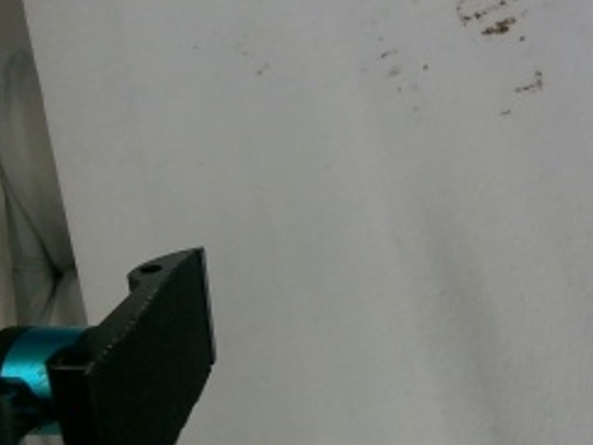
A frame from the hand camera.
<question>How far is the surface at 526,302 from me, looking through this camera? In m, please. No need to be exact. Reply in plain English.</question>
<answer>The estimated depth of the surface at 526,302 from the camera is 0.22 m.</answer>
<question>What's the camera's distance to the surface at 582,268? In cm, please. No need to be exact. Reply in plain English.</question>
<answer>The distance from the camera to the surface at 582,268 is 21 cm.</answer>
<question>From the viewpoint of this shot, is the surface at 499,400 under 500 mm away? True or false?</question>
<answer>True</answer>
